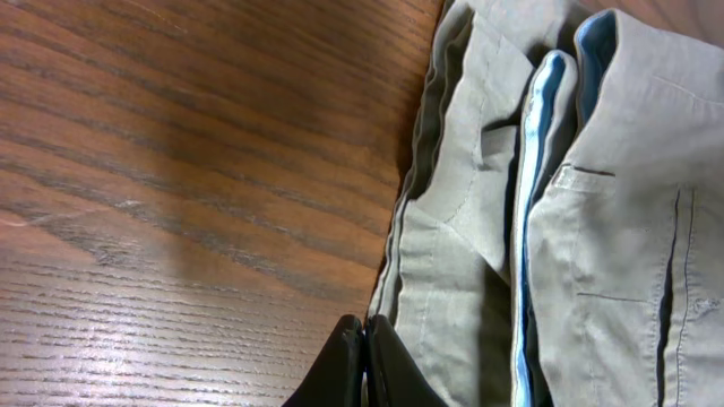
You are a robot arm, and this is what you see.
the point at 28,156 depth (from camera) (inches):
4.7
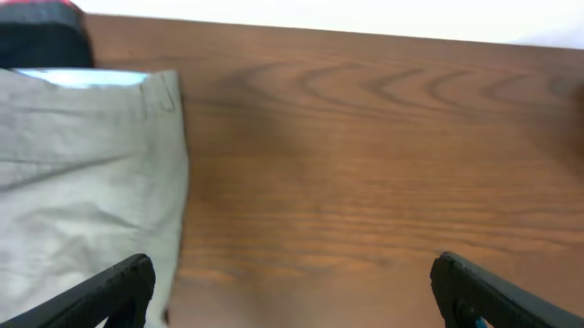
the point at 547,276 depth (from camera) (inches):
15.0
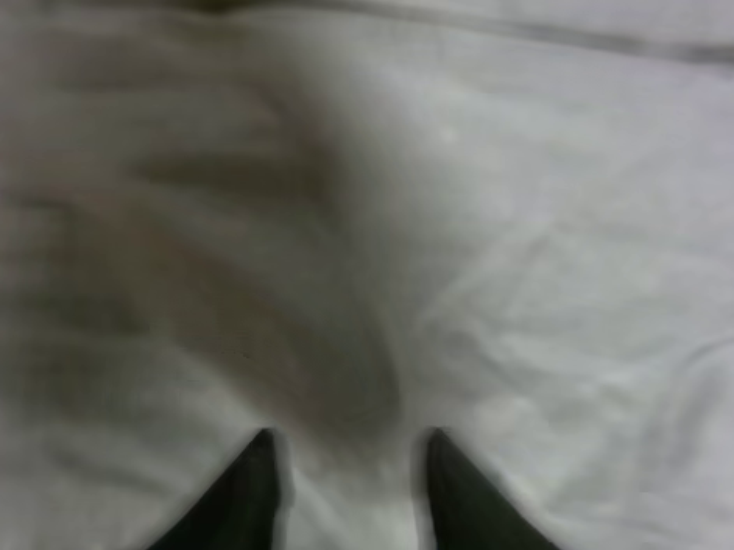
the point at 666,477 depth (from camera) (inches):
7.3
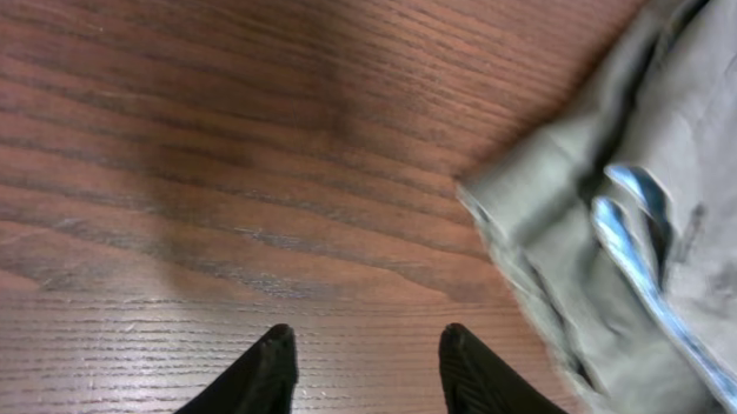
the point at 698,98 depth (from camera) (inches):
8.1
